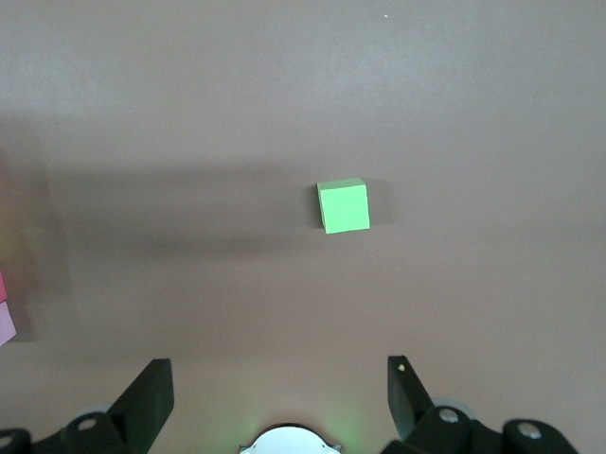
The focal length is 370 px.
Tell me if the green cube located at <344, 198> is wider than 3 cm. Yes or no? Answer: yes
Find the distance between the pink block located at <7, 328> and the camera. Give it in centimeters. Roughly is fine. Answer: Approximately 59 cm.
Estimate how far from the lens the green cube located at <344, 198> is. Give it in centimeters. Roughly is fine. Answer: About 48 cm.
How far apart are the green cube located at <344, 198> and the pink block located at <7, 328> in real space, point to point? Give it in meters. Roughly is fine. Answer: About 0.58 m.
